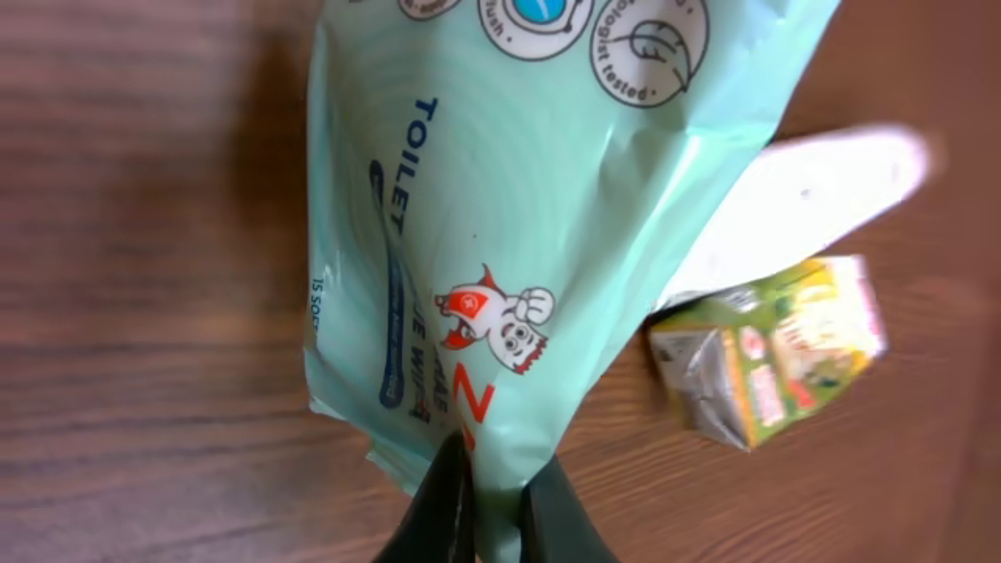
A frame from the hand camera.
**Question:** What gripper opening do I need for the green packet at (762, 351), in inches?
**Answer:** 2.5 inches

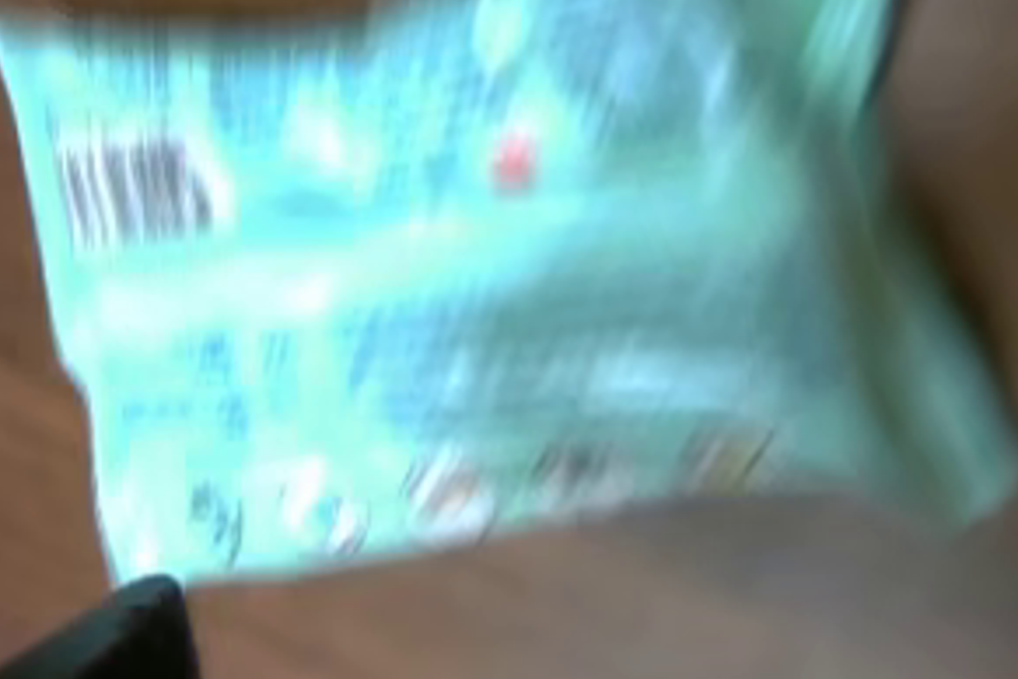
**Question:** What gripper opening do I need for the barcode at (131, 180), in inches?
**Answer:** 0.6 inches

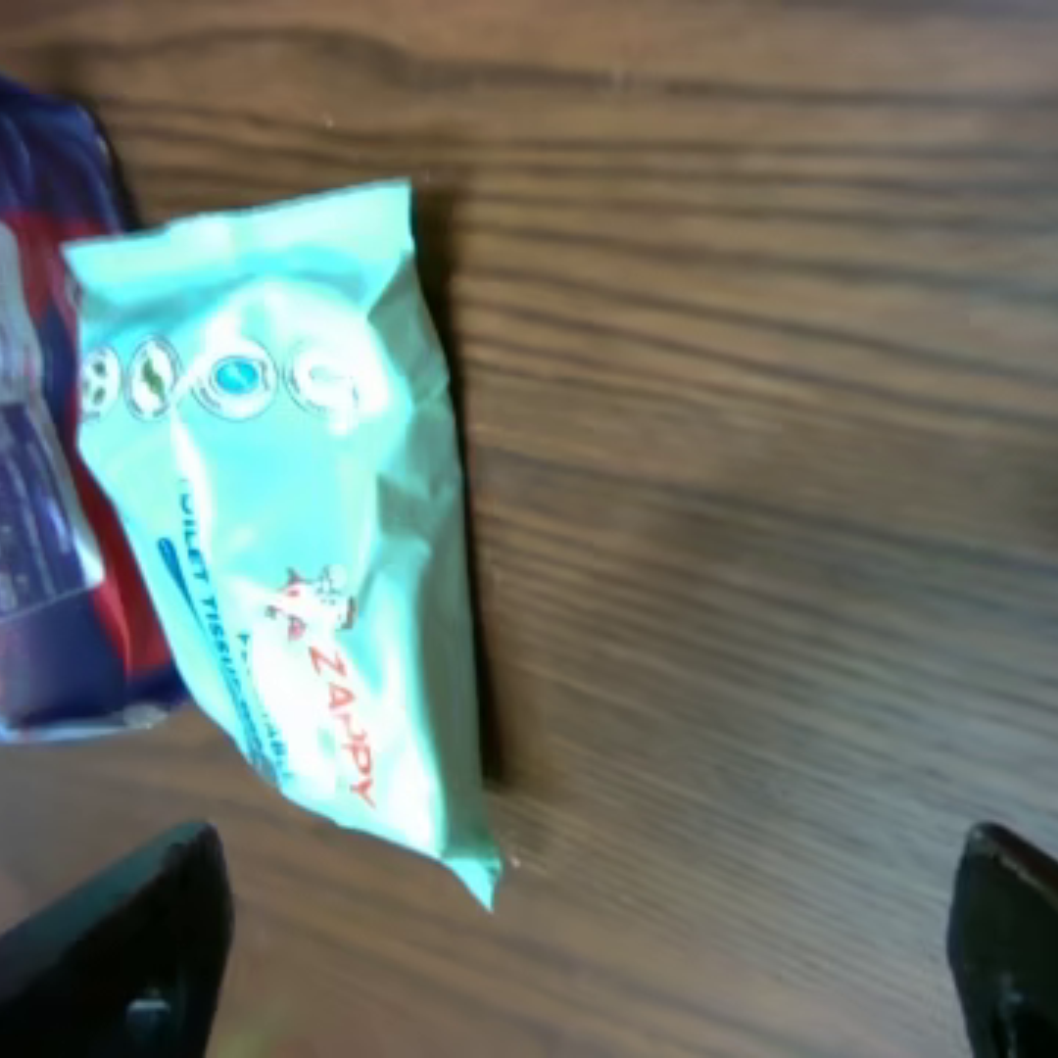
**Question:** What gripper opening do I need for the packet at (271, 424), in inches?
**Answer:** 2.2 inches

